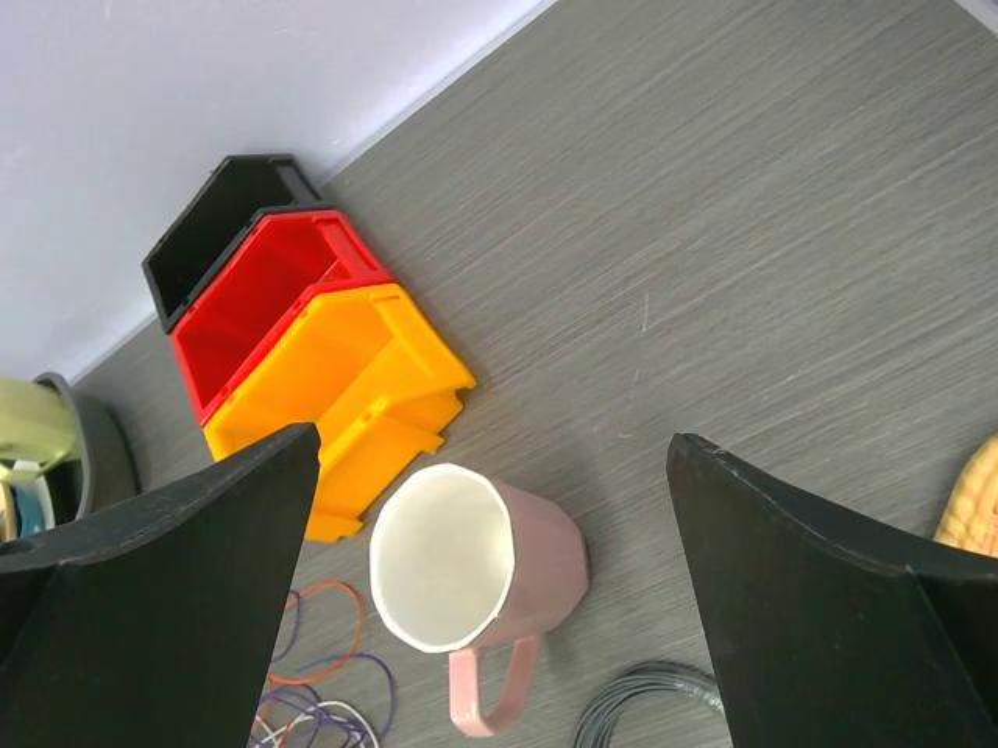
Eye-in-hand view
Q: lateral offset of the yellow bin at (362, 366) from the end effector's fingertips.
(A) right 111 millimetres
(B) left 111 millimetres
B
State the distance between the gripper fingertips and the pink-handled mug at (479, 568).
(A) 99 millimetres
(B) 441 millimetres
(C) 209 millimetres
C
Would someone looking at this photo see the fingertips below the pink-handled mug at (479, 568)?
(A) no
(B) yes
A
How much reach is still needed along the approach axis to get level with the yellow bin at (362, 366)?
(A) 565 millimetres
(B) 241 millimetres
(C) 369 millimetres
B
